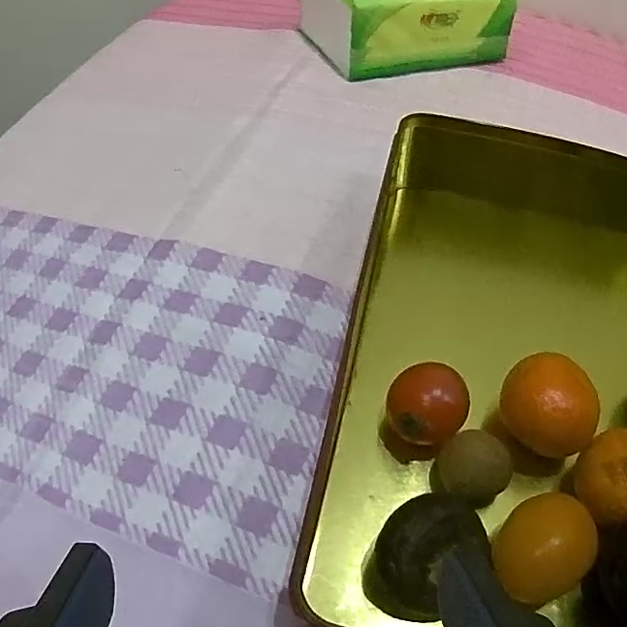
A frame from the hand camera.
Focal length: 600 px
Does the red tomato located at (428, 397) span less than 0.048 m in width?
yes
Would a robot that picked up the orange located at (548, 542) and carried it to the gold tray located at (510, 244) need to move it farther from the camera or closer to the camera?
farther
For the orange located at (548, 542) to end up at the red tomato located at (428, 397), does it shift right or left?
left
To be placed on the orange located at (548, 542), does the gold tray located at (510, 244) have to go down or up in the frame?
down
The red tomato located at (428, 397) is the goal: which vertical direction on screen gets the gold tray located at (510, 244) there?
down
